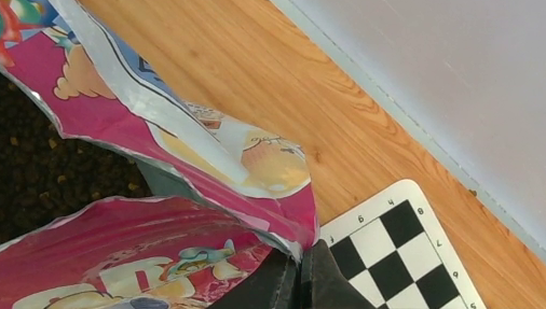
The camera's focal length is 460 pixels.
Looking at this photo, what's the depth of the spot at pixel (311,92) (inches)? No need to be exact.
18
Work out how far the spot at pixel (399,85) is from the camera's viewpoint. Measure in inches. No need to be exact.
19
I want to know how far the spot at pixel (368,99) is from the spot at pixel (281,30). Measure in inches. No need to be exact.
4
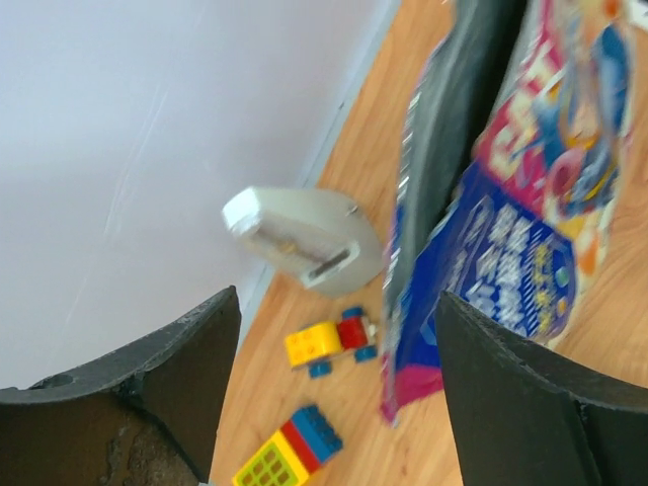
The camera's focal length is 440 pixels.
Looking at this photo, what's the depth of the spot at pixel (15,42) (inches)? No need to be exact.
12
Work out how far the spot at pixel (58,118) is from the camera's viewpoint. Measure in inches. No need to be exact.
14
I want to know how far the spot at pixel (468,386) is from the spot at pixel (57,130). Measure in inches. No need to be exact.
15
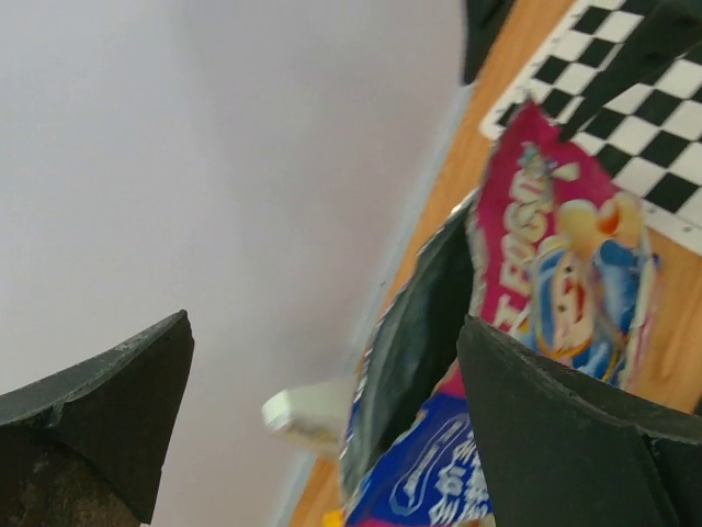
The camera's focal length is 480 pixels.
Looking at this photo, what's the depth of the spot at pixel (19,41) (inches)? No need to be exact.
14
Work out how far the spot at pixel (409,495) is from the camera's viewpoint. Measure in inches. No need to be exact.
11
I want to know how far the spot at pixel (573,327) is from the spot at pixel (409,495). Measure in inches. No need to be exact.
6
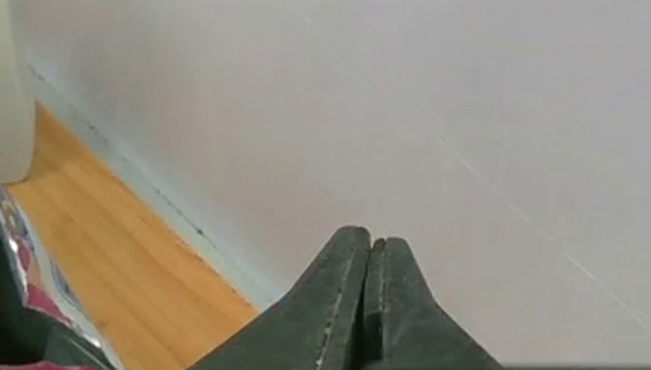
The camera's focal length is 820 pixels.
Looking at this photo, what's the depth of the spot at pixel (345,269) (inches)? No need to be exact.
5
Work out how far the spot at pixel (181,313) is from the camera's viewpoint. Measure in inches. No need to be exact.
25
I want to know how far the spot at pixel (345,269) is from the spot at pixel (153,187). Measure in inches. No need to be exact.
24
